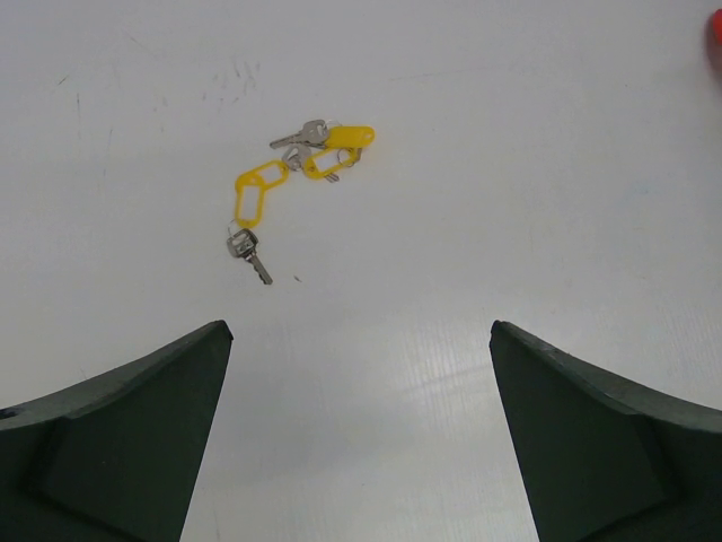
What's the distance to the spot at pixel [47, 155] from the camera position? Tell me briefly.
Estimated at 38.6 cm.
What's the z-distance of the spot at pixel [621, 447] from the camera? Tell me briefly.
Somewhere near 7.4 cm.
Estimate the camera's range to the spot at pixel [496, 67]. Tell me briefly.
41.3 cm from the camera.
Less than 70 cm from the camera: is that where the spot at pixel [677, 265] is?
yes
does the spot at pixel [44, 294] exceed 80 cm in distance from the camera
no
From this vantage point, how far off is the spot at pixel [164, 227]? Tell me briefly.
About 37.4 cm.
